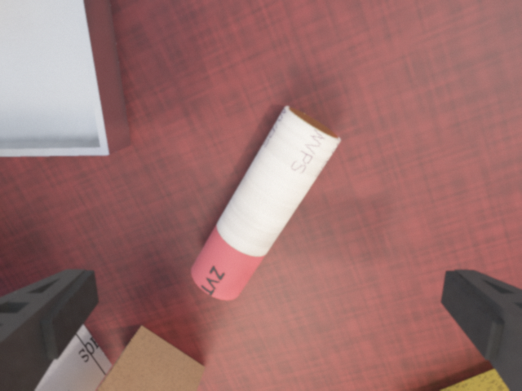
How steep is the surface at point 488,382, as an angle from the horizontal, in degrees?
90

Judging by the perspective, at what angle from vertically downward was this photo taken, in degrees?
20

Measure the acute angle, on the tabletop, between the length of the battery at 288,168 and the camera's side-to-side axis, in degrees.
60

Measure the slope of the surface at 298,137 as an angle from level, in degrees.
13

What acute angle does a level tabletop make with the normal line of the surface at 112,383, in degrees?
0

